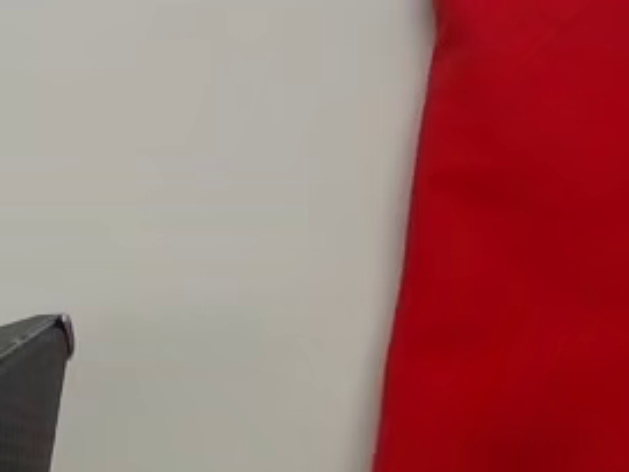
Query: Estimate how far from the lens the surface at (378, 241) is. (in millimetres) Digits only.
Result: 161
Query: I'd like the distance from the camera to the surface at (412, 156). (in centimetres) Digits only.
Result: 17.7
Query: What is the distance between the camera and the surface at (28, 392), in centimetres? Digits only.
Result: 8.4
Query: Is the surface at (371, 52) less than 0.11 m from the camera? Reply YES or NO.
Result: NO
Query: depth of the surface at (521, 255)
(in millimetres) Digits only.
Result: 168
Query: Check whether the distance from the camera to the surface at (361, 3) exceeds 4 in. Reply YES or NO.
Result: YES
